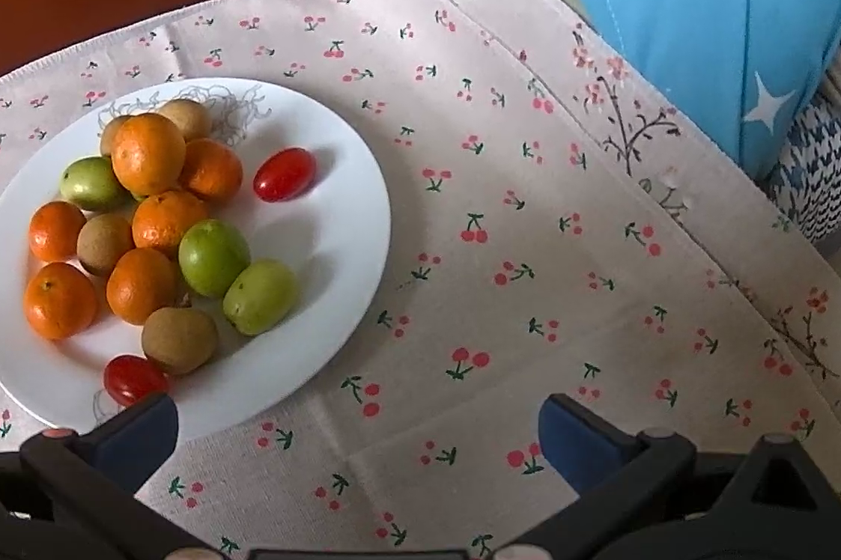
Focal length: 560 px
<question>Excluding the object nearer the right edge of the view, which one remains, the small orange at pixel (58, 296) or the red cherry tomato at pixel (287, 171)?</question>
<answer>the small orange</answer>
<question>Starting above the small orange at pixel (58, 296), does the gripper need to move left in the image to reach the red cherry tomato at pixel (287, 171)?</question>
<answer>no</answer>
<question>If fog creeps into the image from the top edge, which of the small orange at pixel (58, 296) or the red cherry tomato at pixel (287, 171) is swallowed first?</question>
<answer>the red cherry tomato</answer>
